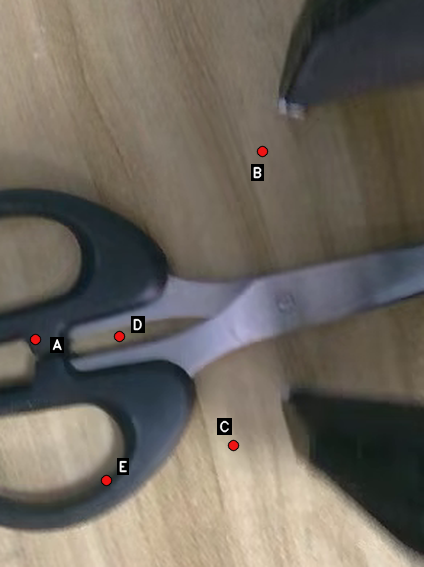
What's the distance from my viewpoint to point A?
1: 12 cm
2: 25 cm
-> 1
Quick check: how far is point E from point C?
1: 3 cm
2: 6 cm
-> 1
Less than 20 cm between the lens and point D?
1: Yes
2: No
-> 1
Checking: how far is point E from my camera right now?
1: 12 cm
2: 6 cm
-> 1
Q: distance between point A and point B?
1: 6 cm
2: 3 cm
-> 1
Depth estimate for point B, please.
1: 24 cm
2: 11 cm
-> 2
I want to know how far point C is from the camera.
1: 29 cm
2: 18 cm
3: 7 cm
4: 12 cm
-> 4
